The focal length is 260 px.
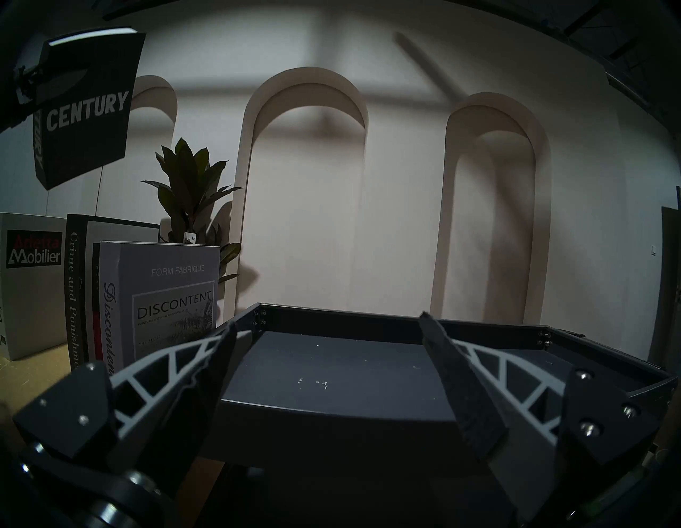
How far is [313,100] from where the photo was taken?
5.704 ft

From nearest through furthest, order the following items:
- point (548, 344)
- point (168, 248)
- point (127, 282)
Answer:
point (127, 282) → point (168, 248) → point (548, 344)

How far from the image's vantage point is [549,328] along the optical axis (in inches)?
20.61

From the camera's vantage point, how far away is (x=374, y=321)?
1.721 ft

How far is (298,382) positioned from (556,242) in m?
1.957

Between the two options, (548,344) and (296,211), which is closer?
(548,344)

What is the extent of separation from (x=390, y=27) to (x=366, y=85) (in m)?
0.524

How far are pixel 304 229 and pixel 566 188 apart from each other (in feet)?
6.031

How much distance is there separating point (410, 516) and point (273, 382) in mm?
264

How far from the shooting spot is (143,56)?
154.9cm

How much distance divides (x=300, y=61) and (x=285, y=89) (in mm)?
245

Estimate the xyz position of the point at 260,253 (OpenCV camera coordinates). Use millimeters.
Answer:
(-533, -83, 1785)

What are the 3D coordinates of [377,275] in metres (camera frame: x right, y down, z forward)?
(0.249, 0.065, 1.576)

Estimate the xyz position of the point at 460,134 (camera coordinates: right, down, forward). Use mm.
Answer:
(876, -934, 1730)

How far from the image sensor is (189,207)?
139.3 centimetres

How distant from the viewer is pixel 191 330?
30.8cm

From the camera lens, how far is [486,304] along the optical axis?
1.761 meters

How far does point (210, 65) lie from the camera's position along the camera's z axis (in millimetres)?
1548

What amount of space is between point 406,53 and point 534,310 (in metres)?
1.937

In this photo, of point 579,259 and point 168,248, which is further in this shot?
point 579,259

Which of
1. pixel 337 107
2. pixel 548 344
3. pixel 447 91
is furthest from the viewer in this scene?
pixel 337 107

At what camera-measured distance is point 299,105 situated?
1742 mm

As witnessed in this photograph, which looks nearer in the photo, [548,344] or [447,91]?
[548,344]
